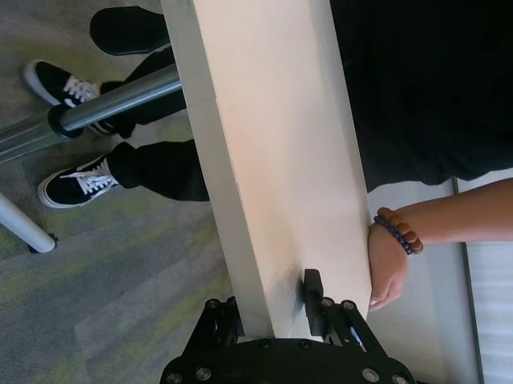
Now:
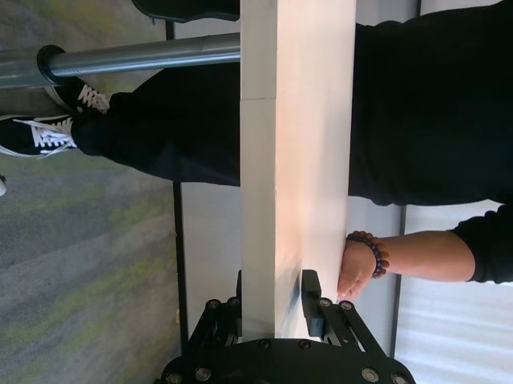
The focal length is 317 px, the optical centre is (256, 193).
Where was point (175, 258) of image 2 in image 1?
hidden
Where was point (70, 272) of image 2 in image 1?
[164, 295]
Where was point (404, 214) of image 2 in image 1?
[456, 186]
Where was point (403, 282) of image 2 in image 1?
[470, 255]
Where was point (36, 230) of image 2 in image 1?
[133, 263]
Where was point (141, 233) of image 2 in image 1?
[212, 252]
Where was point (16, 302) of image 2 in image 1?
[130, 325]
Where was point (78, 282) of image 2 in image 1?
[171, 302]
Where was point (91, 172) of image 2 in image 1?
[164, 207]
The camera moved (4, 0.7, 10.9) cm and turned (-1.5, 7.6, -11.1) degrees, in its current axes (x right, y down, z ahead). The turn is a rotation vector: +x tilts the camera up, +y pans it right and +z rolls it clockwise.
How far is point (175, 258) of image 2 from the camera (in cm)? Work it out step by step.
Match in image 1: hidden, so can't triangulate
Depth ~ 152.6 cm
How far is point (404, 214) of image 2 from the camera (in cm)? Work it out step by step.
Match in image 1: (456, 186)
Lens distortion: small
With the camera's turn undone = (456, 186) rotated by (1.5, -7.6, 11.1) degrees = (400, 211)
Disparity in x = 400 - 404 = -4 px, too small to triangulate
Depth ~ 116.1 cm
